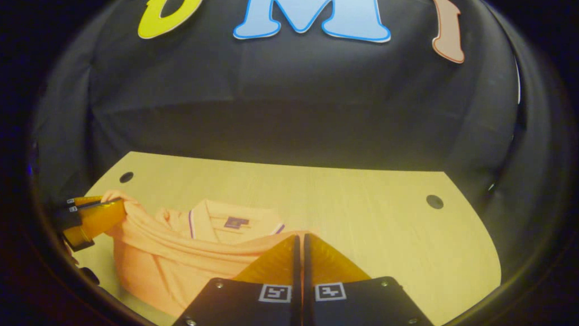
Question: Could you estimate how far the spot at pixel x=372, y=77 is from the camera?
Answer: 0.318 metres

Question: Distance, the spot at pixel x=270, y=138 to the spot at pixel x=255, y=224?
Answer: 0.236 metres

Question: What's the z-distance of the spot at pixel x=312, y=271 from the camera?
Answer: 0.088 metres

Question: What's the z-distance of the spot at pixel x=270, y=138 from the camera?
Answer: 0.429 metres

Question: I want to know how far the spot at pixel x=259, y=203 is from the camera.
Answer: 0.341 metres

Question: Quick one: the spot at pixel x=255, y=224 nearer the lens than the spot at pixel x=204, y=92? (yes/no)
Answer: yes

